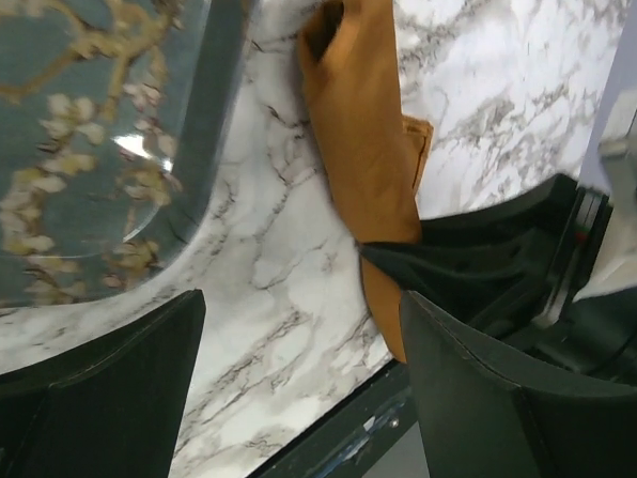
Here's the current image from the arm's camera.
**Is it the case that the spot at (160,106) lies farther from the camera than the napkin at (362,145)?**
No

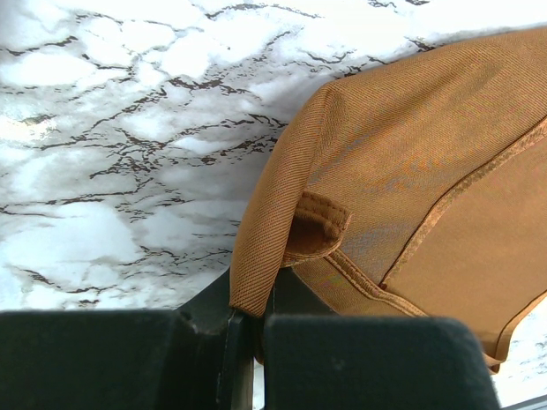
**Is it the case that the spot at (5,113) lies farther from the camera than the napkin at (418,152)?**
No

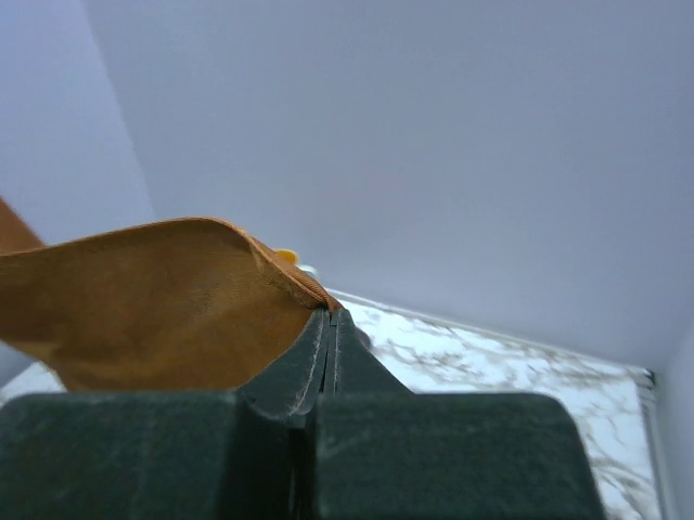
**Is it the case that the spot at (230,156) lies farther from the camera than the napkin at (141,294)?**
Yes

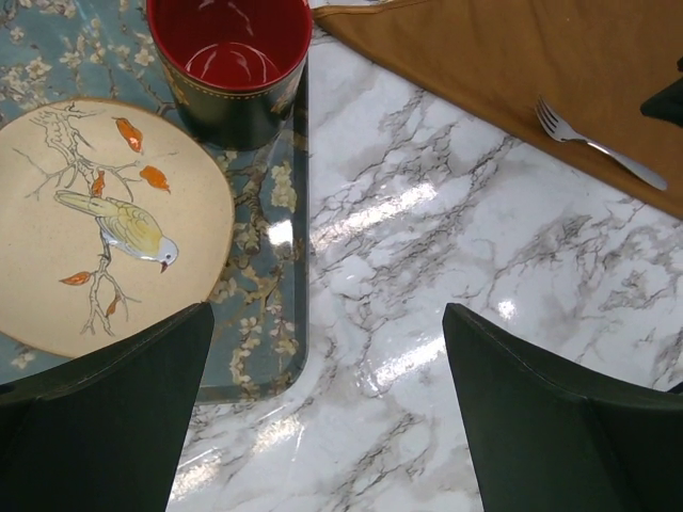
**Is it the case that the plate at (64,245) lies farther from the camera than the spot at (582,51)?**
No

